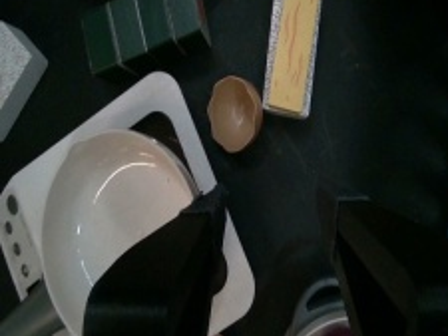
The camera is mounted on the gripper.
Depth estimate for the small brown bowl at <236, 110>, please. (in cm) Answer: 24.6
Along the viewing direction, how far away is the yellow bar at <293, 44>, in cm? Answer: 23.2
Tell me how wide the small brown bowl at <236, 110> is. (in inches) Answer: 1.7
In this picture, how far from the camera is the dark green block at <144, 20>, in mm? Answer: 233
